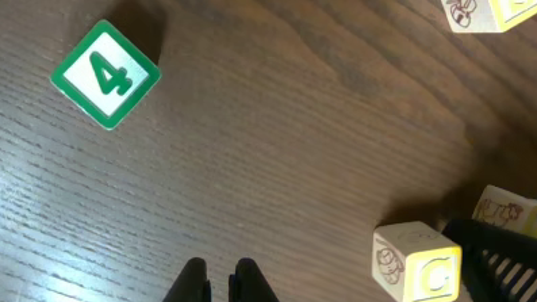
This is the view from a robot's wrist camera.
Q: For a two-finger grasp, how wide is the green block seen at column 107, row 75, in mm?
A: 29 mm.
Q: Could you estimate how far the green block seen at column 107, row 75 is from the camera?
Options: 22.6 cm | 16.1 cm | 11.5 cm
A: 16.1 cm
